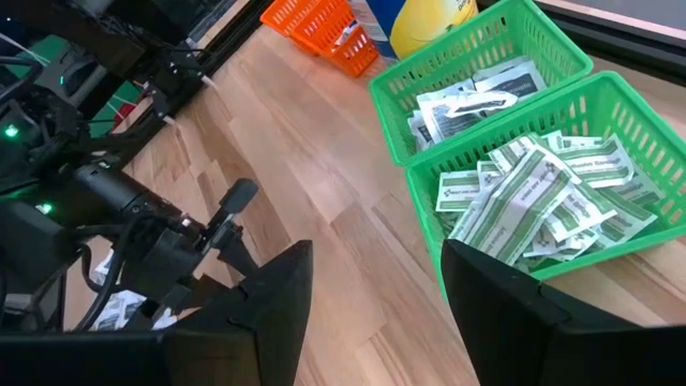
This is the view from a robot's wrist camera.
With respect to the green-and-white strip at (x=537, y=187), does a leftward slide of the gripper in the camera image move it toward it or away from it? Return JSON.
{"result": "away from it"}

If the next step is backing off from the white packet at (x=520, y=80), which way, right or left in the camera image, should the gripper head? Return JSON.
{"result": "left"}

